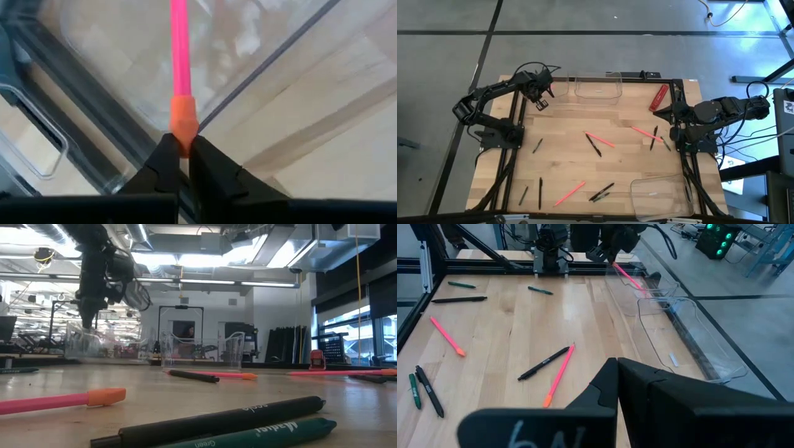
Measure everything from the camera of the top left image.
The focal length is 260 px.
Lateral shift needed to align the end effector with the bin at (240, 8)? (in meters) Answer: right: 0.042 m
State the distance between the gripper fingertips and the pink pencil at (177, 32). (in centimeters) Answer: 5.1 cm
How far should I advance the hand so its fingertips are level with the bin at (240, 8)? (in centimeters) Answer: 8.9 cm
